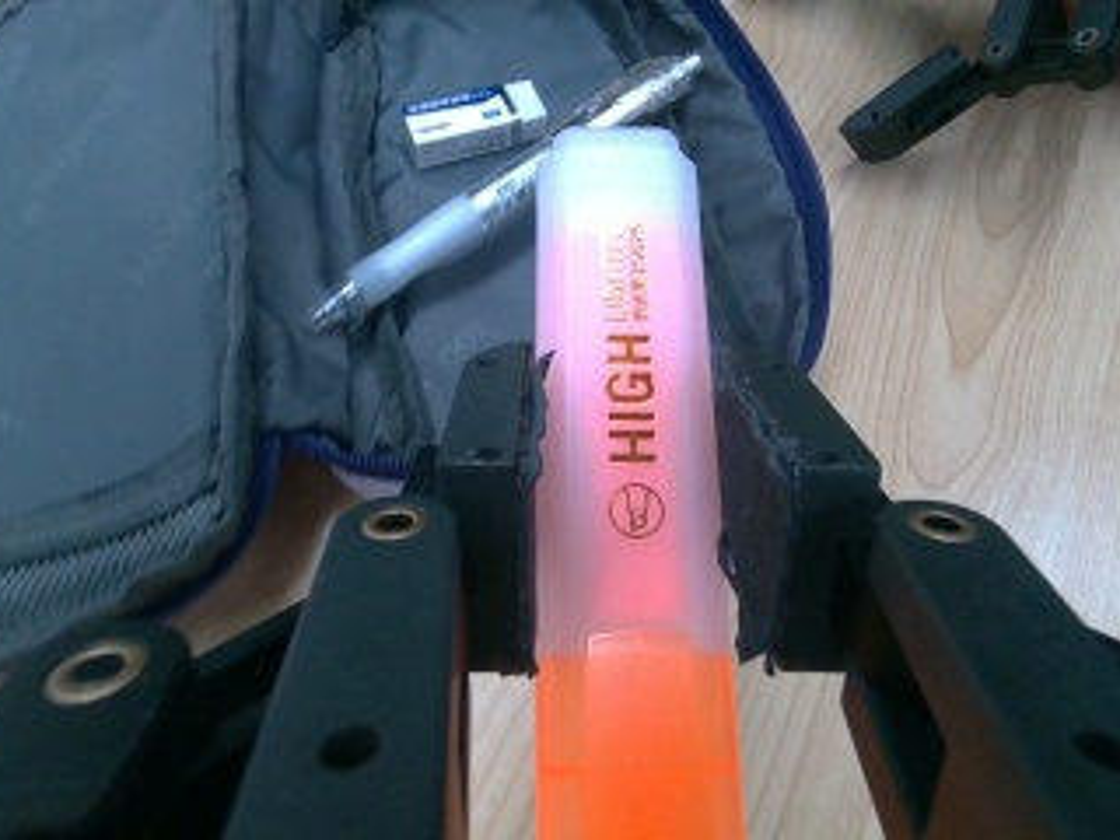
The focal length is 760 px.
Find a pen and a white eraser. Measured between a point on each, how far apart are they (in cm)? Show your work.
Pen: pixel (652, 85), depth: about 23.4 cm
White eraser: pixel (467, 124), depth: about 23.1 cm
Difference across the image: about 5.8 cm
Depth difference = 23.4 - 23.1 = 0.3 cm
Distance = sqrt(difference across the image^2 + depth difference^2) = sqrt(5.8^2 + 0.3^2) = 5.8 cm
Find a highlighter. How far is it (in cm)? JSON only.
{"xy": [635, 677], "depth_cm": 8.0}
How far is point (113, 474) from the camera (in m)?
0.16
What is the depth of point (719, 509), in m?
0.09
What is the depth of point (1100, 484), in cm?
20.8
